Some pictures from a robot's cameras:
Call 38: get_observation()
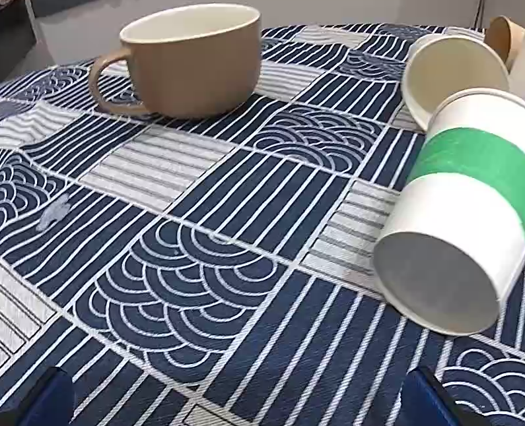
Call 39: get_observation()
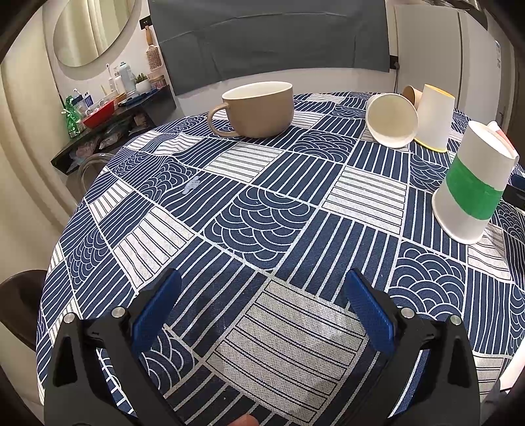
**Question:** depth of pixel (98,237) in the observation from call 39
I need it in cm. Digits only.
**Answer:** 18.8

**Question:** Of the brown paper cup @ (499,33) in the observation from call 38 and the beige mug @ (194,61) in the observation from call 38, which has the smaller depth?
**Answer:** beige mug

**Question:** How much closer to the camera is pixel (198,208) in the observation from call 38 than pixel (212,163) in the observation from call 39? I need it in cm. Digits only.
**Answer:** 3.5

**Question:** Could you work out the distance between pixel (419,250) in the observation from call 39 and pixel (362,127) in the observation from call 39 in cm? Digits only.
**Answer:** 22.7

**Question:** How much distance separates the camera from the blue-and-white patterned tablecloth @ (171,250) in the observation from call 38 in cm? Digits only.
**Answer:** 19.1

